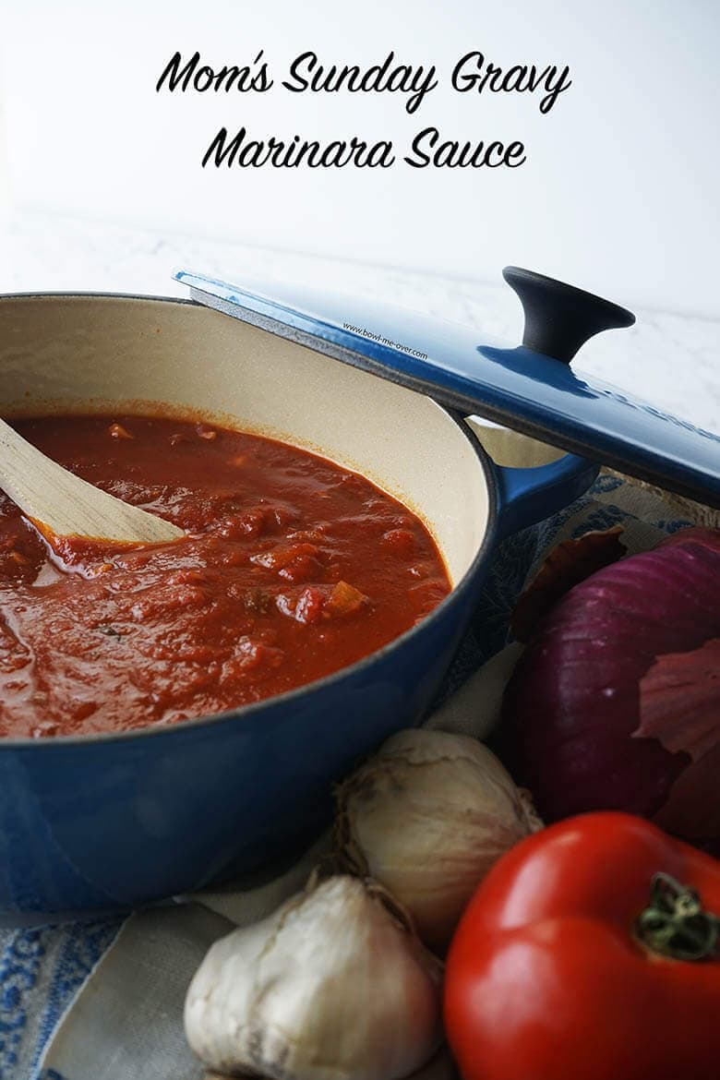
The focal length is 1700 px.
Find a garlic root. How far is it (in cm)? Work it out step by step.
Pixel: (431, 823)
Edge pixels: (422, 940), (448, 735)
Size in the image = √((448 − 422)² + (940 − 735)²) = 207 px
Physical size ≈ 5.6 cm
Distance from the camera = focal length × physical size ÷ size in the image = 1700 × 5.6 ÷ 207 = 46.0 cm
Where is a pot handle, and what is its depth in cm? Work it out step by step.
Pixel: (540, 490)
Edge pixels: (498, 509), (598, 464)
Size in the image = √((598 − 498)² + (509 − 464)²) = 110 px
Physical size ≈ 3.4 cm
Distance from the camera = focal length × physical size ÷ size in the image = 1700 × 3.4 ÷ 110 = 52.5 cm
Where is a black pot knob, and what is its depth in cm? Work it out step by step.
Pixel: (561, 313)
Edge pixels: (503, 277), (630, 325)
Size in the image = √((630 − 503)² + (325 − 277)²) = 136 px
Physical size ≈ 4.6 cm
Distance from the camera = focal length × physical size ÷ size in the image = 1700 × 4.6 ÷ 136 = 57.5 cm
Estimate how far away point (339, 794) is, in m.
0.471
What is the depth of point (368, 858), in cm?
46.1
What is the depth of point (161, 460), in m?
0.651
